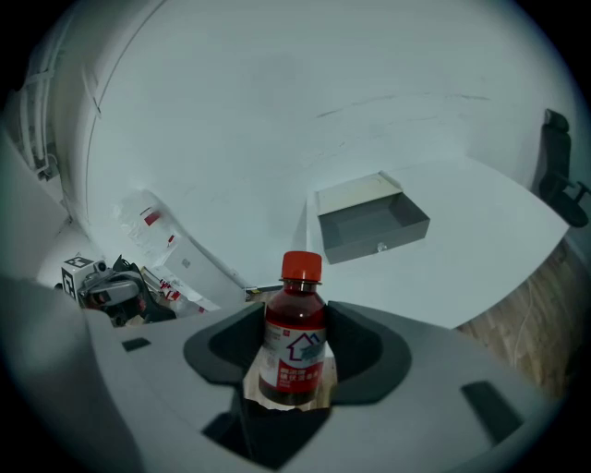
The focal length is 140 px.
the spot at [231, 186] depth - 602 mm
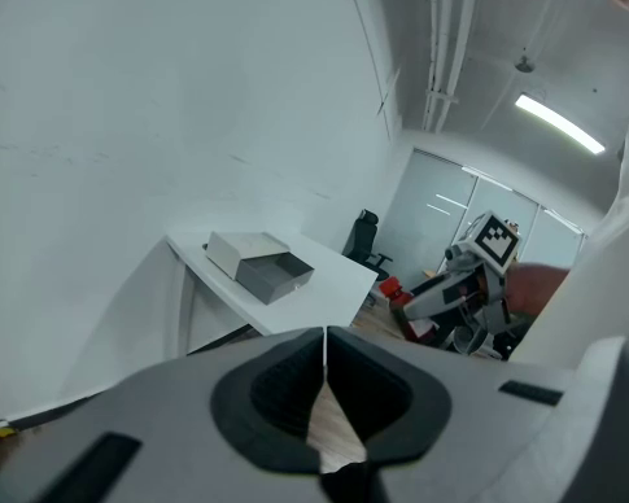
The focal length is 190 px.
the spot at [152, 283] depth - 543 mm
